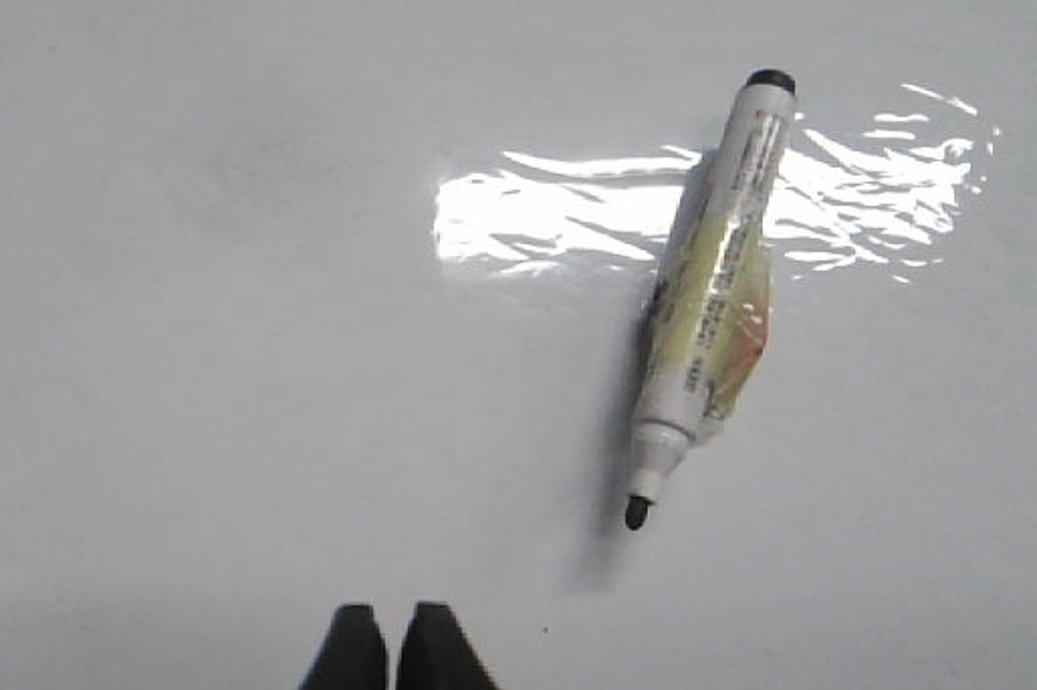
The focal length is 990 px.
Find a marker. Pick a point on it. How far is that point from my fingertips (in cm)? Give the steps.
Where the fingertips would meet: pixel (389, 676), depth ≈ 11.6 cm
Marker: pixel (707, 301), depth ≈ 24.2 cm
Ahead = object depth - fingertip depth = 24.2 - 11.6 = 12.6 cm
Right of the fingertips ≈ 7.7 cm
Down from the fingertips ≈ -5.5 cm
Total distance = √(ahead² + right² + down²) = √(12.6² + 7.7² + (-5.5)²) = 15.8 cm
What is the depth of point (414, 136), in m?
0.283
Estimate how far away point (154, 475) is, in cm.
25.3
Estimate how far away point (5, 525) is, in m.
0.248
